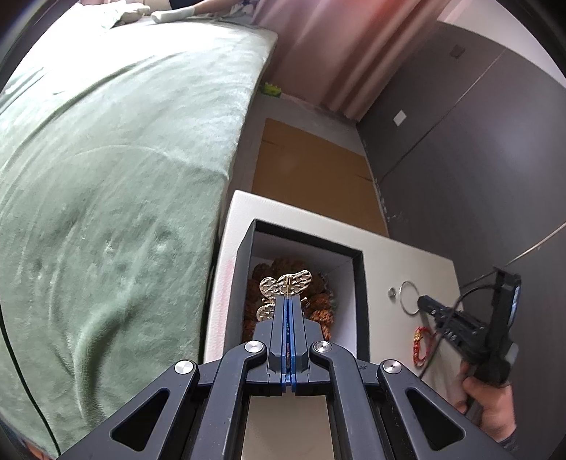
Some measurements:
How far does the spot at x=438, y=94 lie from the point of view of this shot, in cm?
77.1
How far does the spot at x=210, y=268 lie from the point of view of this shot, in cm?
19.7
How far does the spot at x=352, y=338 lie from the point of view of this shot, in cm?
16.0
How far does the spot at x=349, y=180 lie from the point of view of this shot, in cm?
109.9
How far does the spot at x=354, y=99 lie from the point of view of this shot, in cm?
129.0
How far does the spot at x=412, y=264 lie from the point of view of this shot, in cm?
30.1
